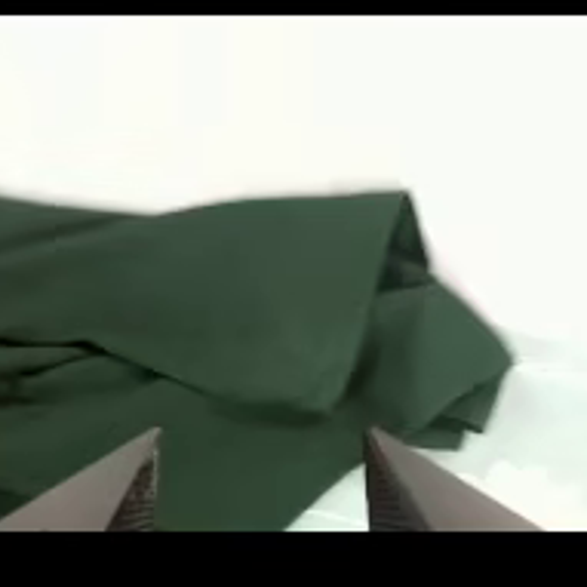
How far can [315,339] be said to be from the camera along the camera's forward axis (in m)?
0.41

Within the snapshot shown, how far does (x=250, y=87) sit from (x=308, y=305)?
13.7 centimetres

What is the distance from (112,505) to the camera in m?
0.14

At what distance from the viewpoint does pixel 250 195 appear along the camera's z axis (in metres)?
0.43

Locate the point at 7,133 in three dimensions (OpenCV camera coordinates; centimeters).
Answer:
(-17.8, -10.0, 43.5)

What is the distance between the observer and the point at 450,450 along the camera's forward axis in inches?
16.13

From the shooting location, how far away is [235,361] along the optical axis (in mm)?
410

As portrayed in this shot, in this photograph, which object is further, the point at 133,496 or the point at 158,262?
the point at 158,262

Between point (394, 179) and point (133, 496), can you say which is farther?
point (394, 179)

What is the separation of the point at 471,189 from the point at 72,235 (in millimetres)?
240

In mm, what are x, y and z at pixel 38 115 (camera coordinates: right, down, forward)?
(-158, -111, 434)

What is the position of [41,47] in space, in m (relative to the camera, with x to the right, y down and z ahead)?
(-0.156, -0.152, 0.434)

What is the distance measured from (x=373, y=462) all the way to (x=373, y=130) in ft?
0.92

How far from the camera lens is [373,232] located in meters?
0.41

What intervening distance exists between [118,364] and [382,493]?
27.1cm

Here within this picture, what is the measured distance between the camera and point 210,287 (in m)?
0.41

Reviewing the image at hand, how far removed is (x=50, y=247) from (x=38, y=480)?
5.46 inches

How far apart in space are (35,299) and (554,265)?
0.31 meters

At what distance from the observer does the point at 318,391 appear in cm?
40.1

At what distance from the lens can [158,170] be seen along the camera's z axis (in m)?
0.43
